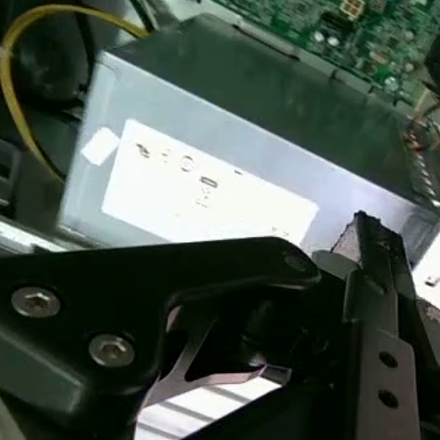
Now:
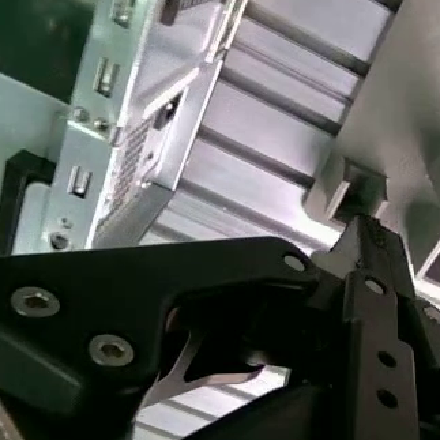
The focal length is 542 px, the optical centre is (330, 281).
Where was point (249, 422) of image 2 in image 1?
on the gripper
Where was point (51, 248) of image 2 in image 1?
hidden
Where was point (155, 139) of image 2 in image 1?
hidden
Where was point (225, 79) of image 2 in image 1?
hidden
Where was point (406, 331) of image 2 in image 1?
on the gripper
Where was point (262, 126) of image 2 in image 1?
out of view
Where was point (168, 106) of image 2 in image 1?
hidden
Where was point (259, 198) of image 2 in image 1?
hidden
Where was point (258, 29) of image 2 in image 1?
out of view
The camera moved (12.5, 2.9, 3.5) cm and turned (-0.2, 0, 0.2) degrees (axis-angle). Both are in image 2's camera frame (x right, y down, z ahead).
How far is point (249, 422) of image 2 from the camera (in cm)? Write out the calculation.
Same point in image 1: it moves with the camera, so can't triangulate
Estimated depth ≈ 7.9 cm
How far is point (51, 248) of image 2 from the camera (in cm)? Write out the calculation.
Same point in image 1: hidden, so can't triangulate
Estimated depth ≈ 19.5 cm
